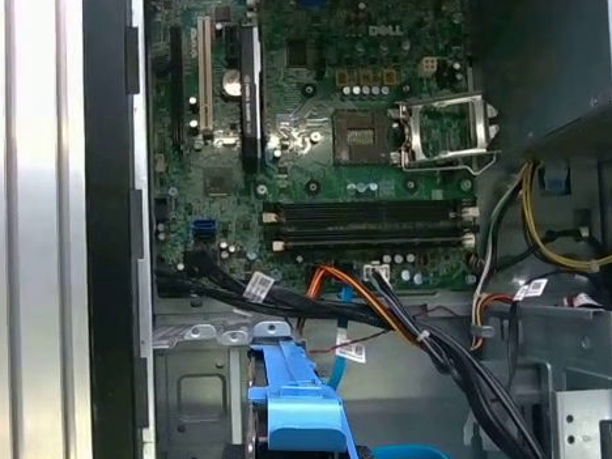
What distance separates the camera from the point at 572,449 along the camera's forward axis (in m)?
0.25

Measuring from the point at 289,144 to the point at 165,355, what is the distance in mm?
186

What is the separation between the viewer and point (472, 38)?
0.43m

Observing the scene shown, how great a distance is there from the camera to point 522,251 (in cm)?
42.4

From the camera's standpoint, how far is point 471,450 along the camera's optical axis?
0.41 metres

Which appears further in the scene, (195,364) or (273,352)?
(195,364)

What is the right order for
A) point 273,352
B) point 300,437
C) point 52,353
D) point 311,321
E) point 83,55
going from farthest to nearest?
point 52,353 > point 311,321 > point 83,55 > point 273,352 > point 300,437

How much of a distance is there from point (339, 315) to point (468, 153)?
159 millimetres

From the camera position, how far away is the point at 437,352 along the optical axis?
33.7 cm

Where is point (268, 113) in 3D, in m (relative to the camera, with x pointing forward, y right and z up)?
(0.401, -0.029, 0.088)

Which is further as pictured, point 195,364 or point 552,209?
point 552,209

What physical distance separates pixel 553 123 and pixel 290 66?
0.19 m

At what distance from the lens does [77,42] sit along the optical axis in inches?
16.02

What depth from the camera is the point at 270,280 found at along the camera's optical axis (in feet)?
1.02

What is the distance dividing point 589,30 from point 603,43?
1.6 centimetres

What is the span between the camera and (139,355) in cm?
22.2

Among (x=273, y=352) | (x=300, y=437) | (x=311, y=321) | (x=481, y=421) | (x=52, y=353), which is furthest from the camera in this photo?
(x=52, y=353)

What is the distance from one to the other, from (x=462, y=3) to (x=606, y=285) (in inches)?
9.62

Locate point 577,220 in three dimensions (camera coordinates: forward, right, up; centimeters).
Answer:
(43.2, 21.5, 0.6)

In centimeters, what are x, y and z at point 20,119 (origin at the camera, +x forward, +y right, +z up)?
(39.4, -22.4, 8.7)

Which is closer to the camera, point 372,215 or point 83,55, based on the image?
point 83,55

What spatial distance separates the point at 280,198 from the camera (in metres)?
0.39

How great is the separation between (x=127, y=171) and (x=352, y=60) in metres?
0.24
